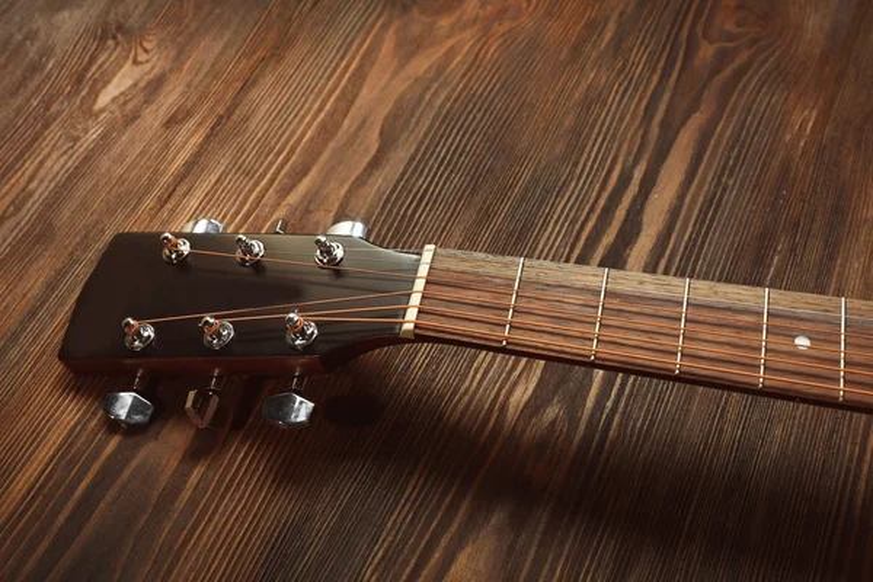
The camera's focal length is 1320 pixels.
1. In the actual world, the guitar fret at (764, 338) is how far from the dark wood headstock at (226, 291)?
That's roughly 0.215 m.
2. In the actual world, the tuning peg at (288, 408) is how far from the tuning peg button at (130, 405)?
That's roughly 0.072 m.
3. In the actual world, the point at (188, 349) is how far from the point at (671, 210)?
That's roughly 0.224 m.
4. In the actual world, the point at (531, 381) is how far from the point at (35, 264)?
That's roughly 0.237 m.
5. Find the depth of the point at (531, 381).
Maybe 0.568 m.
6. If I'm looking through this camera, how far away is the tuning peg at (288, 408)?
Around 0.535 m.
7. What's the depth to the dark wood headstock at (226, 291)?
It's roughly 0.542 m from the lens.
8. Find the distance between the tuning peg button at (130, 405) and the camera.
About 0.556 m.
